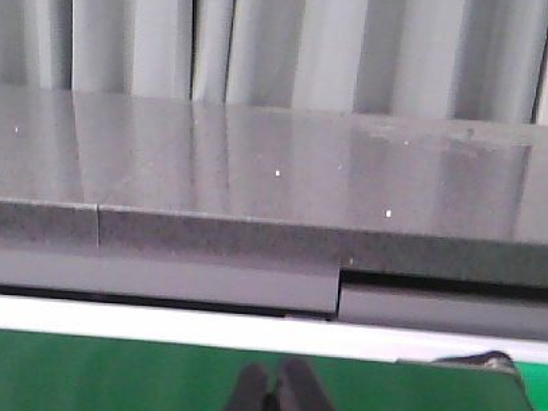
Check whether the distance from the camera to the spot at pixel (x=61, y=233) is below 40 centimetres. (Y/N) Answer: N
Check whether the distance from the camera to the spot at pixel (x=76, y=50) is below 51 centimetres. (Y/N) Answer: N
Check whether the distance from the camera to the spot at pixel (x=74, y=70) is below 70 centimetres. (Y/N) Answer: N
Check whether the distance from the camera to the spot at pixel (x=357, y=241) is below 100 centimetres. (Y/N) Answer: Y
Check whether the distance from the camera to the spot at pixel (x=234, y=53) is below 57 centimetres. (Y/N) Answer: N
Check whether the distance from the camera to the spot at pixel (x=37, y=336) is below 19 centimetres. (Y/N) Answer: N
